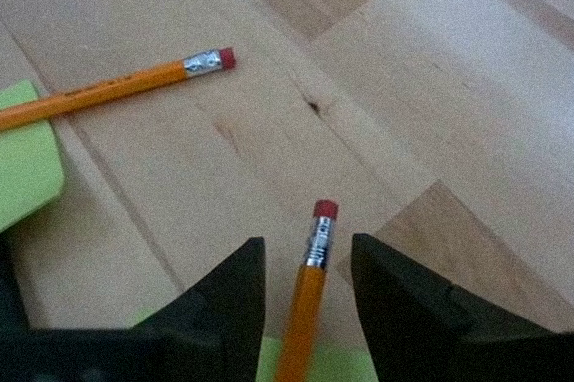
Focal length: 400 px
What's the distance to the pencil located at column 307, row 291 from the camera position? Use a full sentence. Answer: By my estimate, the pencil located at column 307, row 291 is 10.7 cm from the camera.
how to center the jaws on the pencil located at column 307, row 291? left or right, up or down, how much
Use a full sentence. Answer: For the TCP to aim directly at the pencil located at column 307, row 291, the required in-plane correction is 0.1 cm left and 0.8 cm down.
